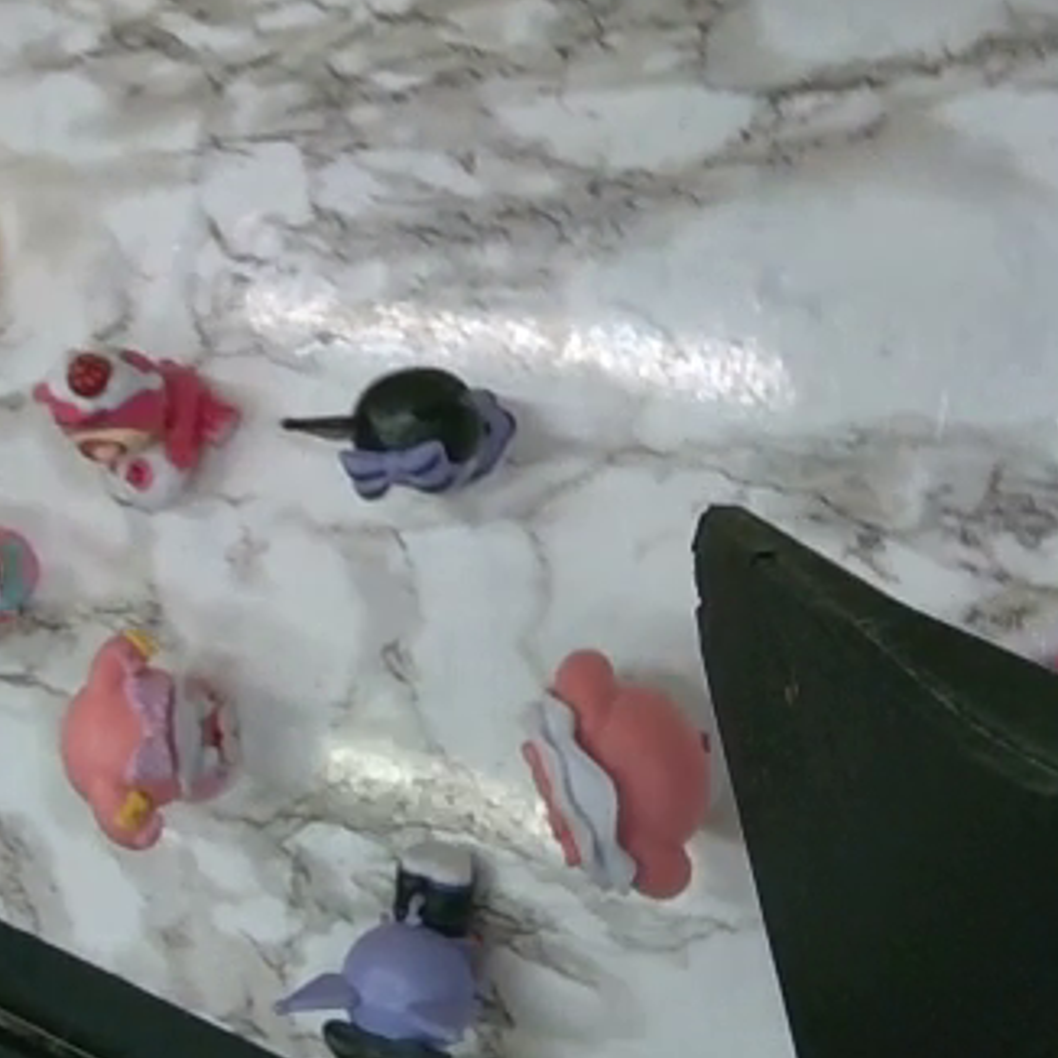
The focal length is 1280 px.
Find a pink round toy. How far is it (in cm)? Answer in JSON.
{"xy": [621, 770], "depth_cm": 29.0}
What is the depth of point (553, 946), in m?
0.348
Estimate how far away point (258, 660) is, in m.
0.398
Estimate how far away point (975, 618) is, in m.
0.313
